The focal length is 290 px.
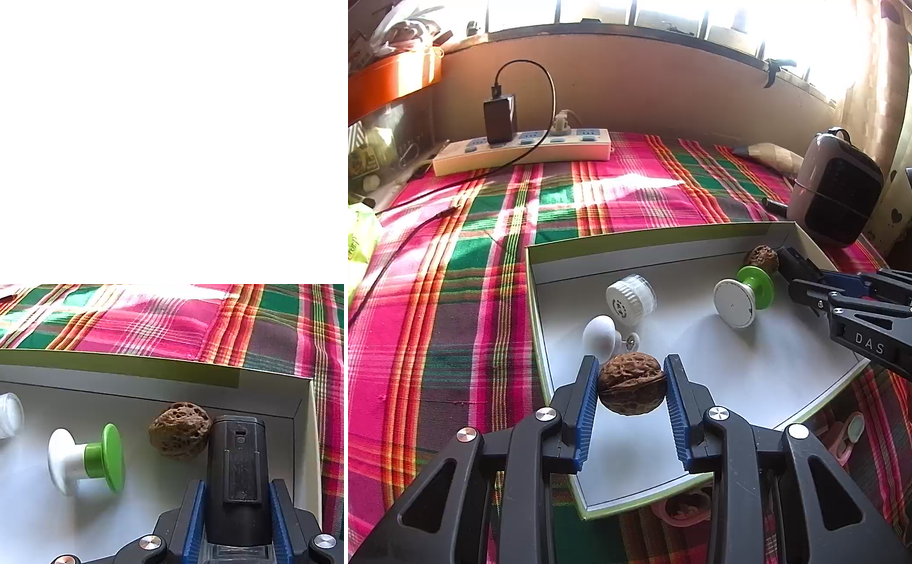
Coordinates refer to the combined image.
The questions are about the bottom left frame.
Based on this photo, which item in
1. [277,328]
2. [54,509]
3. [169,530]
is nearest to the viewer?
[169,530]

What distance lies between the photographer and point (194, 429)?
130mm

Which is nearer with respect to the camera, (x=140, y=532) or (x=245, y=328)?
(x=140, y=532)

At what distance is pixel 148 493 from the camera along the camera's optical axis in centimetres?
14.2

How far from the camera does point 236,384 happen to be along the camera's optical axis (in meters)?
0.145

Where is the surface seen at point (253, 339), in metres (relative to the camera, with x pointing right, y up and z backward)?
(0.059, 0.063, -0.201)

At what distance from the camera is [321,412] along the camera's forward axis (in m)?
0.159

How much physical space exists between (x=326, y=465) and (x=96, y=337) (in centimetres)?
19.0

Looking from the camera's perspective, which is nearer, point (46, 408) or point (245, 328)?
point (46, 408)

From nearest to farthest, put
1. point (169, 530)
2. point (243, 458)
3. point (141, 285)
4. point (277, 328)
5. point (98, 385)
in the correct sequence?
point (169, 530)
point (243, 458)
point (98, 385)
point (277, 328)
point (141, 285)

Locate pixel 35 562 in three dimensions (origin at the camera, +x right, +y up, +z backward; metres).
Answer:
(-0.076, -0.071, -0.126)

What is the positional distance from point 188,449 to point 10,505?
11.2 centimetres

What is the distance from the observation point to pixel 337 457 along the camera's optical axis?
14.0 cm

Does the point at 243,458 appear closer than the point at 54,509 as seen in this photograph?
Yes

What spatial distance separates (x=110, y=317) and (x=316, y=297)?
0.647 feet

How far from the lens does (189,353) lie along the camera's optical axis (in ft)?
0.646

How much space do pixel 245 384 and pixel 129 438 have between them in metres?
0.071

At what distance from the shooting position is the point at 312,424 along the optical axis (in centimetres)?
11.6

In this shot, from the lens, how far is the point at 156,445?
0.452 feet

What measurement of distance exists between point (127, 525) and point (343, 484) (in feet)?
0.378

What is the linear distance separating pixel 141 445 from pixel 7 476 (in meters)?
0.089

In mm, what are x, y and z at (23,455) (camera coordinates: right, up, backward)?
(-95, -20, -162)

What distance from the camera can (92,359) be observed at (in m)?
0.158
